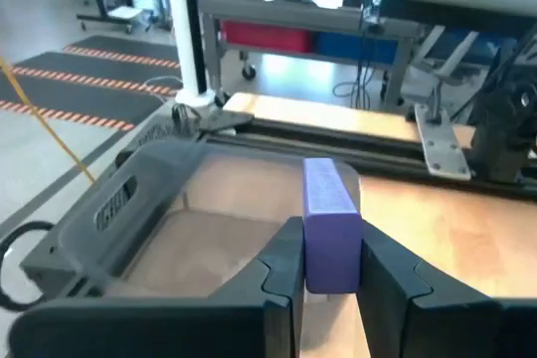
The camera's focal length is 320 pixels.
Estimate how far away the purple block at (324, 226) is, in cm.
8.3
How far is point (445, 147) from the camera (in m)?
0.42
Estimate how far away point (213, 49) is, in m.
2.17
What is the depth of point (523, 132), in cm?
33.9
